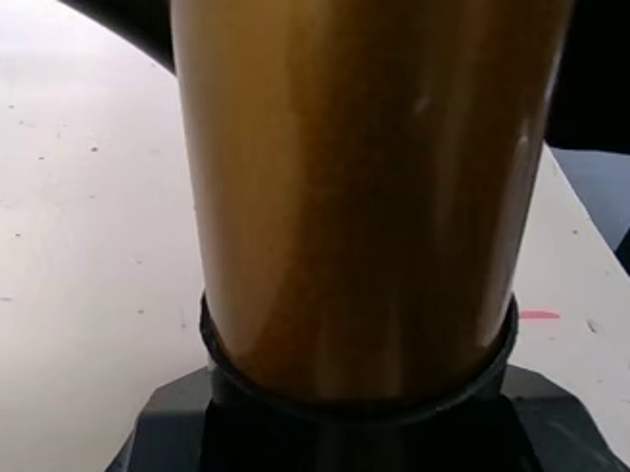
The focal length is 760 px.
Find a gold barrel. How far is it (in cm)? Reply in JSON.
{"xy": [346, 246], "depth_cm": 5.6}
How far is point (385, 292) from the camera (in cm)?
5.9
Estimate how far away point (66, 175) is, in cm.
14.9
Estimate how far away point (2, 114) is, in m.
0.163
